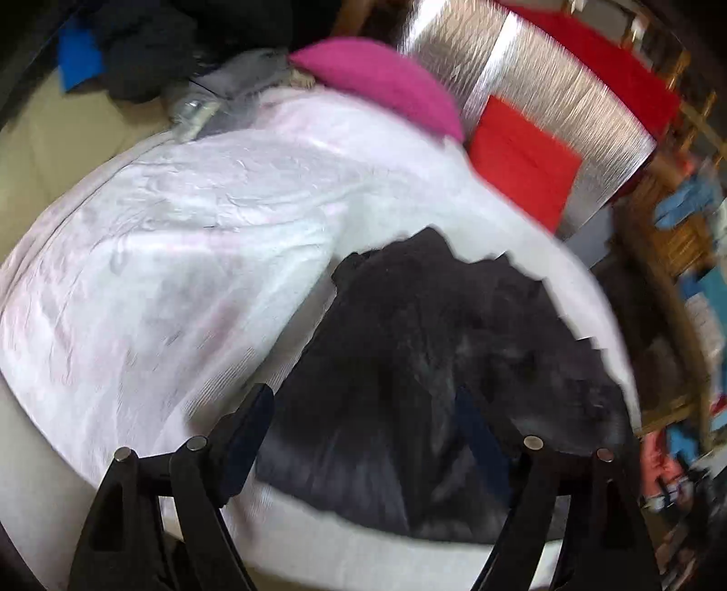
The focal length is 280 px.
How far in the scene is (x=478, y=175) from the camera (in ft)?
2.111

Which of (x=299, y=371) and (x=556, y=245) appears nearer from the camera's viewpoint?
(x=299, y=371)

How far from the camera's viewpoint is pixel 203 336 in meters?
0.178

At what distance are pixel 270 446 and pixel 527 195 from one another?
0.854m

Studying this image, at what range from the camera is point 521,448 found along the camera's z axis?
63mm

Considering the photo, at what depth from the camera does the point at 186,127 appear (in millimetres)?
329

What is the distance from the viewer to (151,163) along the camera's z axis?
278mm

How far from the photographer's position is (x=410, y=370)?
0.591 ft

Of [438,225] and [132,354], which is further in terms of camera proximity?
[438,225]

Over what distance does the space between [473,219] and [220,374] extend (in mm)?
458

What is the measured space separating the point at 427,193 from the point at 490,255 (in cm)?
15.1

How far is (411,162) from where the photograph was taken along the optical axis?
47.2 cm

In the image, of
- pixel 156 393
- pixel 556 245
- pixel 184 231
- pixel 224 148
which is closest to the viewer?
pixel 156 393

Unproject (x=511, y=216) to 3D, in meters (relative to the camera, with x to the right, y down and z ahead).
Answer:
(0.343, -0.220, 0.548)

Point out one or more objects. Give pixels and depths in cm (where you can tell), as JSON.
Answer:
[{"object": "dark garment", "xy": [435, 363]}, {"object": "white bed", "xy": [181, 237], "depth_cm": 22.3}]

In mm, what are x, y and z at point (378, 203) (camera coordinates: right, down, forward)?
(23, -149, 361)

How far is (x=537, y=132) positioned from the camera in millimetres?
628
